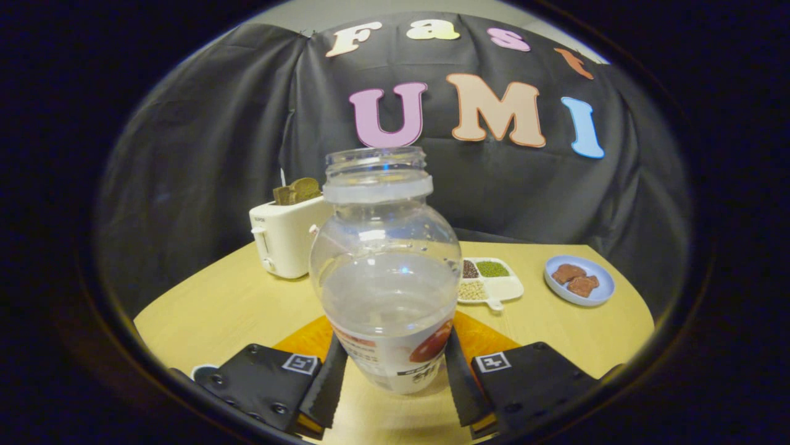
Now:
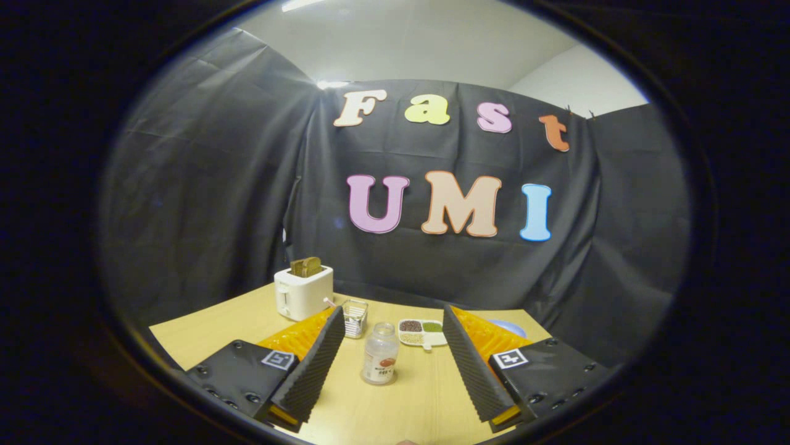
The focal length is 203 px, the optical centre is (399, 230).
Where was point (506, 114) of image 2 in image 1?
[520, 38]
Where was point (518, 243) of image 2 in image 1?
[572, 158]
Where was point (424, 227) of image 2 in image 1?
[456, 133]
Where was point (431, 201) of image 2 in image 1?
[459, 103]
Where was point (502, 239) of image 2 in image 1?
[553, 152]
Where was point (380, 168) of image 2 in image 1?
[388, 80]
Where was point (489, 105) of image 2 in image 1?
[499, 30]
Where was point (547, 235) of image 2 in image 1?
[600, 152]
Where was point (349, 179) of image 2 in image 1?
[352, 97]
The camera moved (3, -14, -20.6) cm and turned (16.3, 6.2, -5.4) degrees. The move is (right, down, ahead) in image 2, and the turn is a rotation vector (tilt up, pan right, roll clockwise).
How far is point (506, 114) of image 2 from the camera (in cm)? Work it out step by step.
Same point in image 1: (520, 38)
Lens distortion: too large to triangulate
Depth by eye ≈ 81.5 cm
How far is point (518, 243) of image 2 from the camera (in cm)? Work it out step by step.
Same point in image 1: (572, 158)
Lens distortion: too large to triangulate
Depth by eye ≈ 76.5 cm
